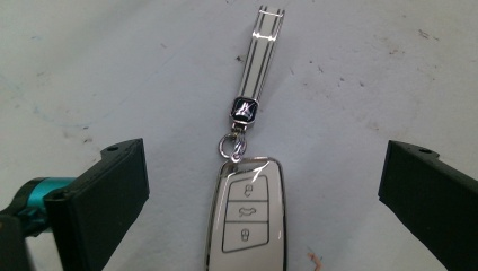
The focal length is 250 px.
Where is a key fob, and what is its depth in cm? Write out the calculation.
Position in the image: (246, 236)
Opposite edges: (211, 213), (284, 213)
Size in pixels = 284 − 211 = 73 px
True size ≈ 3.7 cm
Distance = focal length × true size ÷ size in pixels = 250 × 3.7 ÷ 73 = 12.7 cm
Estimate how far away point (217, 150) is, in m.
0.152
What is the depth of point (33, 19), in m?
0.188
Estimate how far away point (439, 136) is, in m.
0.158
